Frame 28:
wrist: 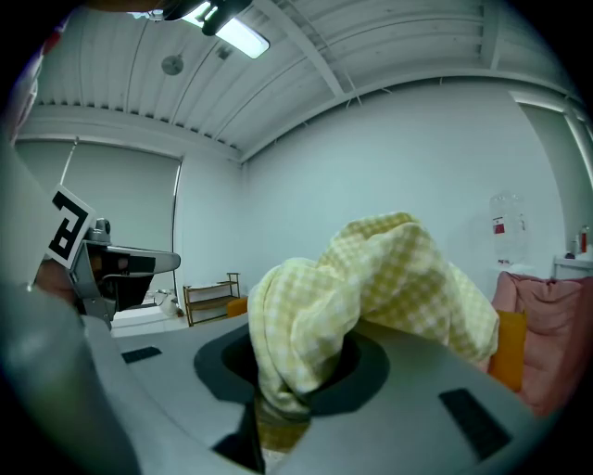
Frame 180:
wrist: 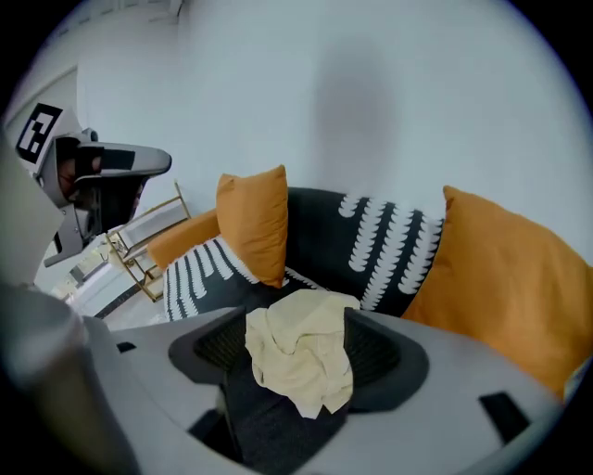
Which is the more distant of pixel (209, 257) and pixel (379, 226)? pixel (209, 257)
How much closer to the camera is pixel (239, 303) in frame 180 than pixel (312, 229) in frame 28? 3.4 ft
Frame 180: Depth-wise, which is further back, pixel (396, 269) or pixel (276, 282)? pixel (276, 282)
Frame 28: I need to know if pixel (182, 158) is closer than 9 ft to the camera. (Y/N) Y
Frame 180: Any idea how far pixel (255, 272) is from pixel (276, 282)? ~0.3 ft
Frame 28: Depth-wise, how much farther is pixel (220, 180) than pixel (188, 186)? ~1.2 ft
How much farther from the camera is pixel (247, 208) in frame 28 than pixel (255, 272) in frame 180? 5.3 ft
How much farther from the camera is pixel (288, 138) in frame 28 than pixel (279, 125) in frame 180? 4.1 ft
